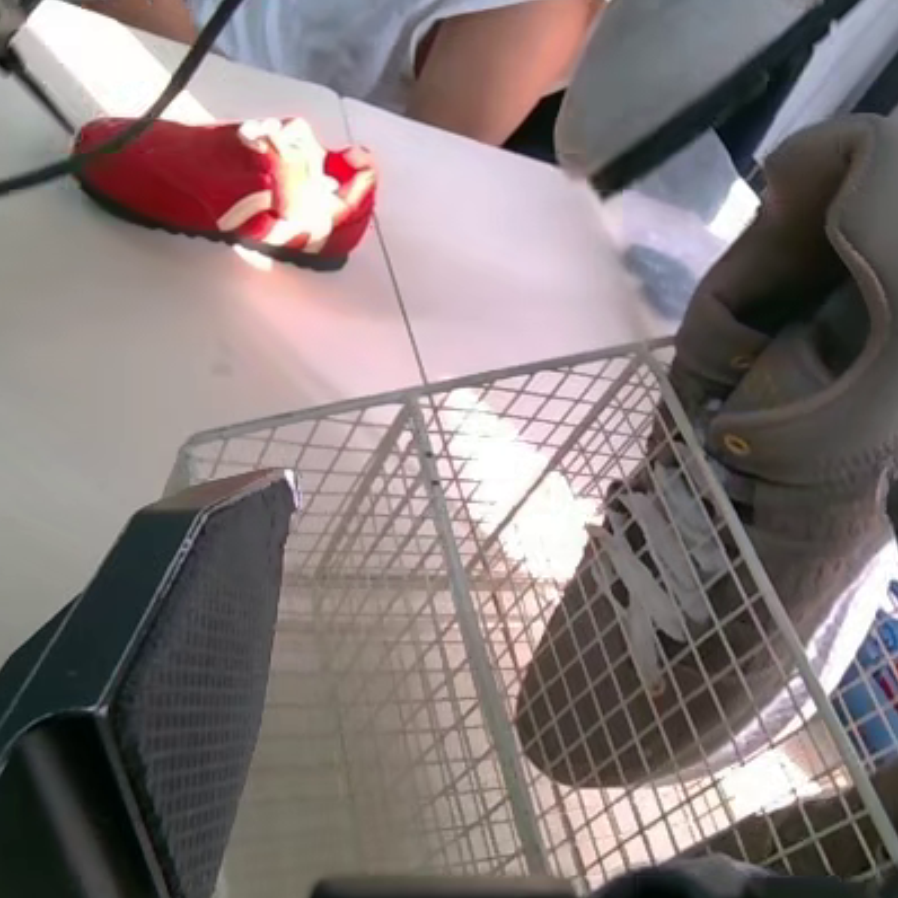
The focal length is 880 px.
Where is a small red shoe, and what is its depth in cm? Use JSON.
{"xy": [256, 186], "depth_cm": 47.5}
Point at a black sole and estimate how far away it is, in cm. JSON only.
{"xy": [312, 262], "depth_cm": 51.9}
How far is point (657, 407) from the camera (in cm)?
30.7
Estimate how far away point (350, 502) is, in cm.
33.4
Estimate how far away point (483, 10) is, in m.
0.816
